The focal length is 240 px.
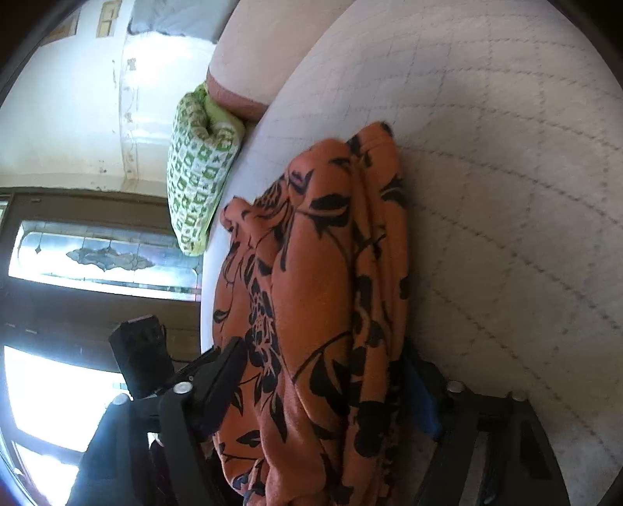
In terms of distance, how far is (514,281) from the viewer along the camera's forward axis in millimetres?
72

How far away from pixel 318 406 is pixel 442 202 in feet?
0.367

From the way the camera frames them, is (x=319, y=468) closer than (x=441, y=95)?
Yes

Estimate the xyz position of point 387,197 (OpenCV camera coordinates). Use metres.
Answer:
(0.035, -0.036, 0.108)

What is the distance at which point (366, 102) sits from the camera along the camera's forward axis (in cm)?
16.4

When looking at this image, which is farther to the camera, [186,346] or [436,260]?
[186,346]

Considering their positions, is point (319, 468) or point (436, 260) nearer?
point (319, 468)

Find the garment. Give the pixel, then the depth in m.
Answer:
[322,295], 0.093 m

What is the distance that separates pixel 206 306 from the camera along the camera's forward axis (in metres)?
0.689

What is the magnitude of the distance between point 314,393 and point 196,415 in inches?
1.83

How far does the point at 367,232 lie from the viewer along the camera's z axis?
0.104 m

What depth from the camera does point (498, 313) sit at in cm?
7.6

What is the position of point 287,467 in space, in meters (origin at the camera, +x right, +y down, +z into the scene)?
(-0.012, 0.084, 0.078)

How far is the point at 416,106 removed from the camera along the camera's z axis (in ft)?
0.395

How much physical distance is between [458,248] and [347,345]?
0.222 feet

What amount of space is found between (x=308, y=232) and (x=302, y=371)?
0.056 metres

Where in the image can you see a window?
(104,256)

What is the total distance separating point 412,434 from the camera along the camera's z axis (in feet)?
0.312

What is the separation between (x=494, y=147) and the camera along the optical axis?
0.258 ft
